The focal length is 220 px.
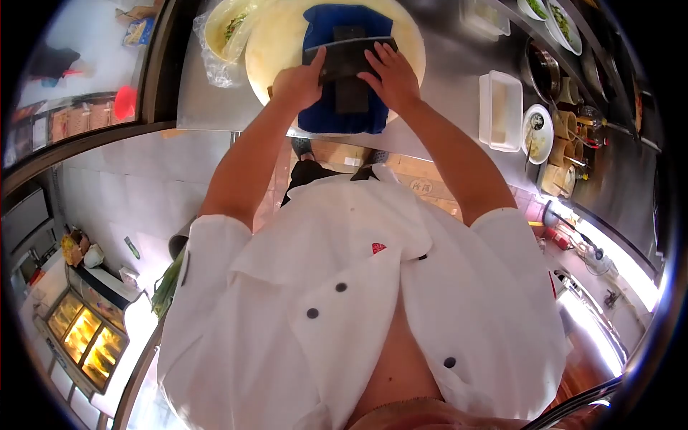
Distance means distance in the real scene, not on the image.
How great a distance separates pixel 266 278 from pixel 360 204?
7.58 inches

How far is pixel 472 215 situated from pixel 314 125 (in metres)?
0.39

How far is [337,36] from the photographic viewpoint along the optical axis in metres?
0.40

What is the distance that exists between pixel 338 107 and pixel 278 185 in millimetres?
1047

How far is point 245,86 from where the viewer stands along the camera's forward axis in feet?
1.74

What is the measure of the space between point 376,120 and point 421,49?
249mm

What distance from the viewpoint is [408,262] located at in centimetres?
23.8

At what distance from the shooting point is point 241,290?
0.19 meters

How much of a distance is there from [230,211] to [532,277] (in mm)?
419

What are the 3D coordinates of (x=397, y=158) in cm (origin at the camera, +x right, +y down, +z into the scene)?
(43.5, -33.6, 151.5)

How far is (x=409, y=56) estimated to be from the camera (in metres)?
0.45

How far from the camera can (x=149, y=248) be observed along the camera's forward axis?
1614 mm

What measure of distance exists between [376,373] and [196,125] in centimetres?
73.5

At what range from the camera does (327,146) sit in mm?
1366

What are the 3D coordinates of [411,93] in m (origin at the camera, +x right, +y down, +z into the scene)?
(0.157, -0.234, 0.399)

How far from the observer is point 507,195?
0.27 metres

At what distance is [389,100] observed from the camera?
420mm

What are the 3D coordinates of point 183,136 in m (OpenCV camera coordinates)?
(-1.149, -0.517, 1.300)
